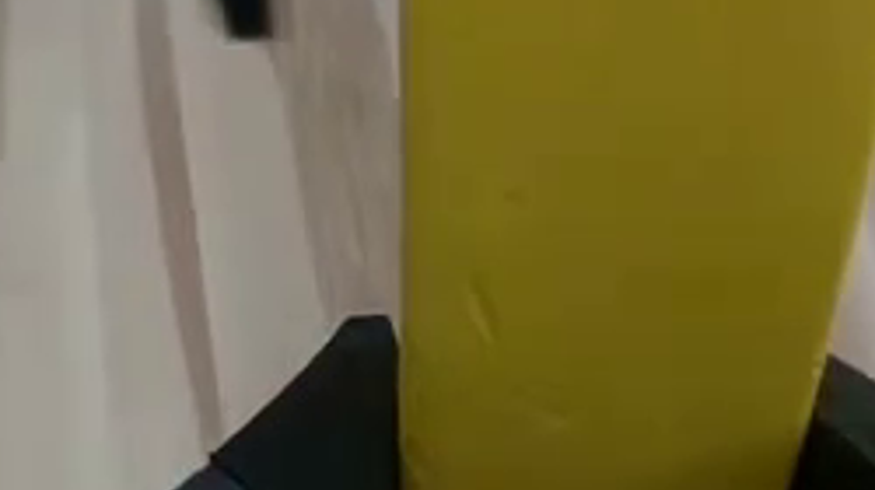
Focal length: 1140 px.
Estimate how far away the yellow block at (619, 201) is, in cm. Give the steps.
True span ≈ 2.9 cm
Edges: (405, 197), (860, 206)
Span in pixels = √((860 − 405)² + (206 − 197)²) = 455 px
Distance = focal length × true span / span in pixels = 1140 × 2.9 / 455 = 7.3 cm
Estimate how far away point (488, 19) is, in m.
0.07
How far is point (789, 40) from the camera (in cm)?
6.6
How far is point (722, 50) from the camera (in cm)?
6.6
